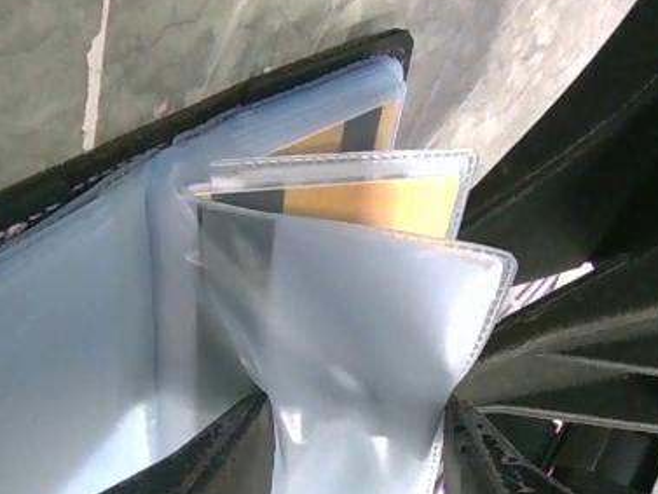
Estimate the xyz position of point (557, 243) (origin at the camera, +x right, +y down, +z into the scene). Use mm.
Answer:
(62, -1, 200)

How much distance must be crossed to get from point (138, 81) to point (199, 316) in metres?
0.042

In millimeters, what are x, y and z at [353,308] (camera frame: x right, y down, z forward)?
(5, 11, 132)

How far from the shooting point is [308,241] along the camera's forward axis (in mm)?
128

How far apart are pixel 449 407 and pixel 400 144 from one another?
0.112 meters

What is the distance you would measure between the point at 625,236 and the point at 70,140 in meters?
0.148

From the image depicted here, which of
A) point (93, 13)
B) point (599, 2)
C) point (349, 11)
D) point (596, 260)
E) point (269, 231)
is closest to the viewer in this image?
point (93, 13)

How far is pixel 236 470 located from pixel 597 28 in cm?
36.1

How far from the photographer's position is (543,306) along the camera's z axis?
0.528 feet

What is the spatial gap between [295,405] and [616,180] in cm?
10.3

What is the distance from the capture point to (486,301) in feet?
0.428

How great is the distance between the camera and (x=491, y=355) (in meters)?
0.162

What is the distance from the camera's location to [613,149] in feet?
0.578

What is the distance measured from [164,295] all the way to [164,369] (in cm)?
1.7

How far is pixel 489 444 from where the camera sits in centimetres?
10.9

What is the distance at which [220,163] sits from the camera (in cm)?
12.9

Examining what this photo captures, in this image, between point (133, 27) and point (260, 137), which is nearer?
point (133, 27)

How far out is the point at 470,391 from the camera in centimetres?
17.1

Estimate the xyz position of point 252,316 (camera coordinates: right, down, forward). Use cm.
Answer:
(-1.3, 1.3, 13.5)

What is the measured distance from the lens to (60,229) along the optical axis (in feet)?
0.373

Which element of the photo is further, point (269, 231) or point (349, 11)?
point (349, 11)

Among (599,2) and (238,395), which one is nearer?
(238,395)

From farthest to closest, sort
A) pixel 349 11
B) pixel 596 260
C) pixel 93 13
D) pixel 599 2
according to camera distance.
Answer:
pixel 599 2
pixel 596 260
pixel 349 11
pixel 93 13
